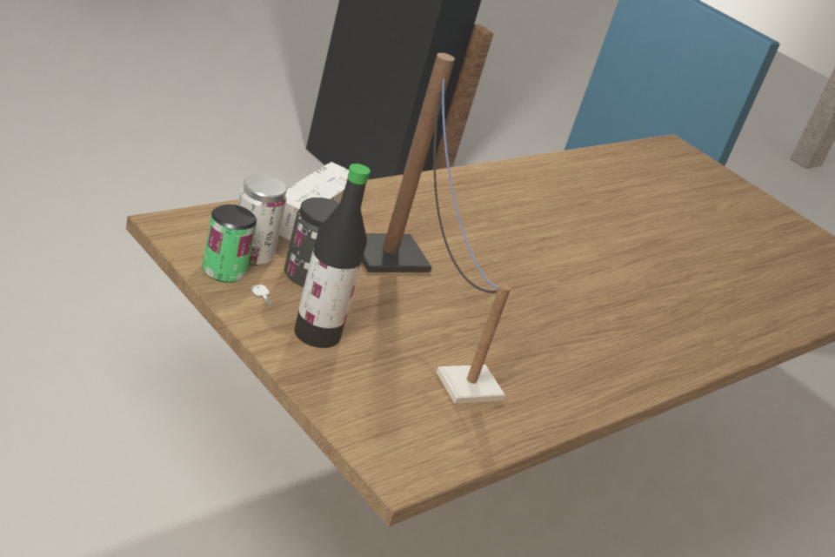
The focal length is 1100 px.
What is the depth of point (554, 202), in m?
2.365
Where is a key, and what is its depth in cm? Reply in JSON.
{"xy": [261, 292], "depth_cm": 179.4}
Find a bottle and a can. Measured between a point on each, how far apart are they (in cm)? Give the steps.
Bottle: pixel (334, 267), depth ~ 163.5 cm
Can: pixel (229, 243), depth ~ 175.3 cm
Offset in the image plane ~ 18.2 cm
Depth offset = 175.3 - 163.5 = 11.8 cm
Total distance = sqrt(offset in the image plane**2 + depth offset**2) = sqrt(18.2**2 + 11.8**2) = 21.7 cm
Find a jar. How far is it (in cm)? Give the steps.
Pixel: (266, 212)
Edges: (249, 264), (267, 175)
Span in the image = sqrt((267 - 249)**2 + (264 - 175)**2) = 91 px
Physical span ~ 15.3 cm
Distance from the camera = focal length * physical span / span in the image = 1100 * 15.3 / 91 = 184.9 cm
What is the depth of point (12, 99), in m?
3.394
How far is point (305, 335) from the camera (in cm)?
170.8
